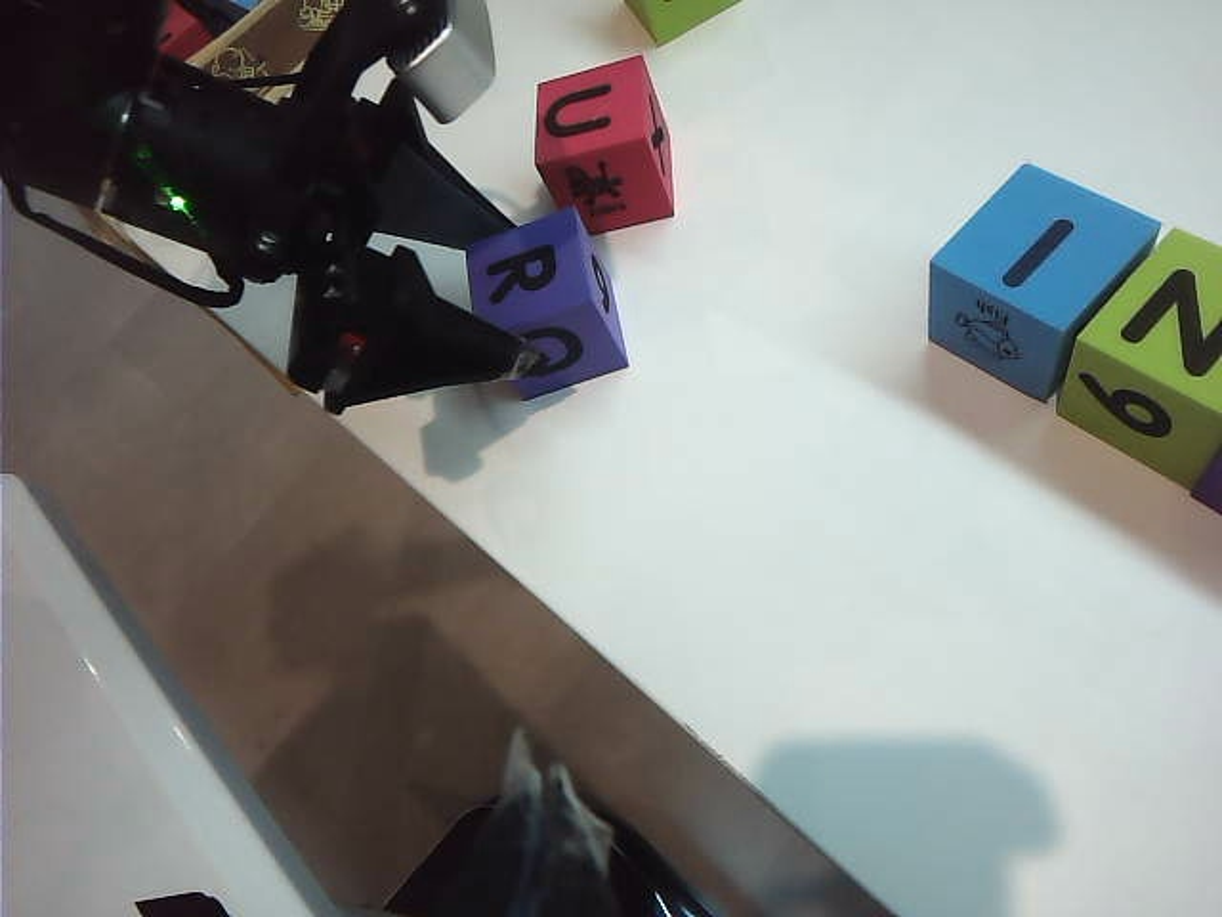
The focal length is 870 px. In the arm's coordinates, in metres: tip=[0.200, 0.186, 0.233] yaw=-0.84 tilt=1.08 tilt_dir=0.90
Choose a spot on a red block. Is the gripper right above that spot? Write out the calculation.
Red block: pixel (600, 125)
Going straight down, the gripper lands at: (793, 893)
Offset right in the image: about -0.054 m
Offset up in the image: about 0.292 m
Image right, in the arm's axes = (cos(yaw), sin(yaw)) = (cos(-0.84), sin(-0.84)) = (0.667, -0.745)
Image up, in the arm's axes = (-sin(yaw), cos(yaw)) = (0.745, 0.667)
Move = offset right * image right + offset up * image up = -0.054 * (0.667, -0.745) + 0.292 * (0.745, 0.667) = (0.182, 0.235) m
New position = tip + move = (0.200, 0.186) + (0.182, 0.235) = (0.382, 0.421) m
Length of the move = sqrt(0.182^2 + 0.235^2) = 0.297 m
Lined up (within 0.02 m)? 0.297 >= 0.02, so no
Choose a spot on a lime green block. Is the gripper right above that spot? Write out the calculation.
Lime green block: pixel (1142, 381)
Going straight down, the gripper lands at: (793, 893)
Offset right in the image: about 0.121 m
Offset up in the image: about 0.138 m
Image right, in the arm's axes = (cos(yaw), sin(yaw)) = (cos(-0.84), sin(-0.84)) = (0.667, -0.745)
Image up, in the arm's axes = (-sin(yaw), cos(yaw)) = (0.745, 0.667)
Move = offset right * image right + offset up * image up = 0.121 * (0.667, -0.745) + 0.138 * (0.745, 0.667) = (0.184, 0.002) m
New position = tip + move = (0.200, 0.186) + (0.184, 0.002) = (0.384, 0.188) m
Length of the move = sqrt(0.184^2 + 0.002^2) = 0.184 m
Lined up (within 0.02 m)? 0.184 >= 0.02, so no
